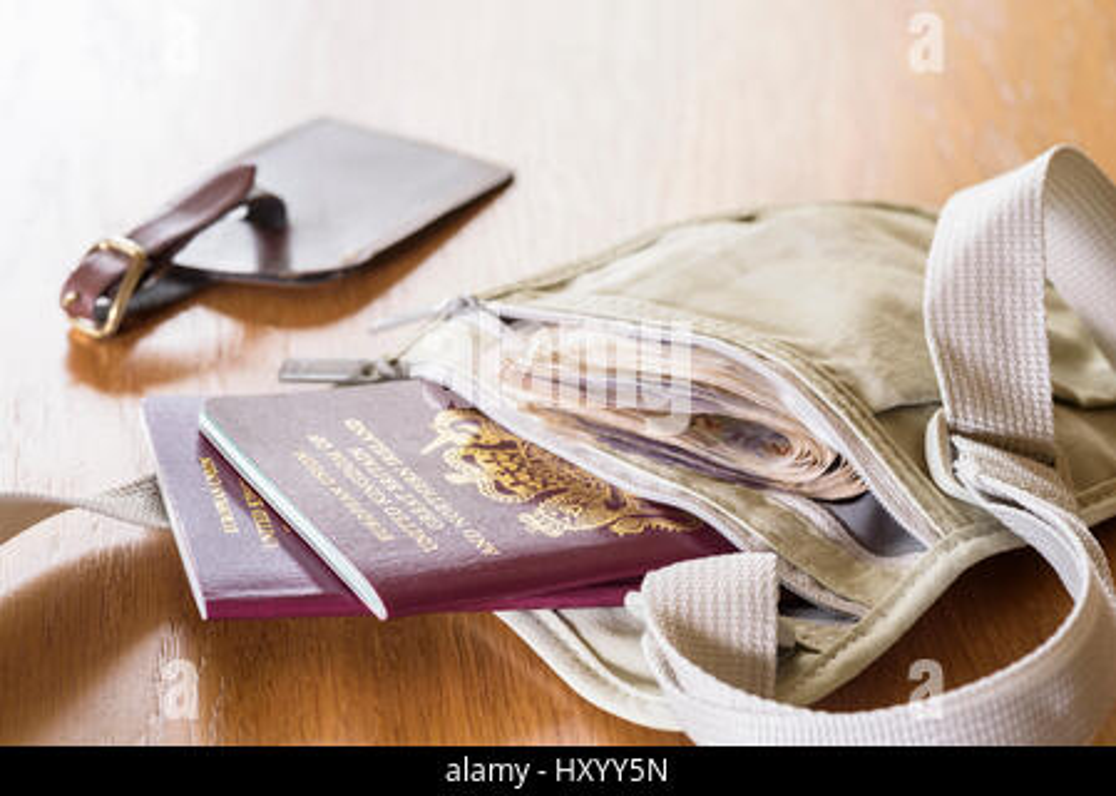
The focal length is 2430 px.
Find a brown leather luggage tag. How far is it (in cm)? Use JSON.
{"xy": [277, 220], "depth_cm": 58.6}
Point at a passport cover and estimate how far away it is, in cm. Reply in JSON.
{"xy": [443, 501], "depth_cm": 44.1}
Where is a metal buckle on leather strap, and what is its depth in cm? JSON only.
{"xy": [120, 294], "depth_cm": 54.1}
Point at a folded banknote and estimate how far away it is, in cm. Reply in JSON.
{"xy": [669, 406], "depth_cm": 45.5}
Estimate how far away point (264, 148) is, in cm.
63.1
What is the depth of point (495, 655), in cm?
42.5
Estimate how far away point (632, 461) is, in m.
0.45
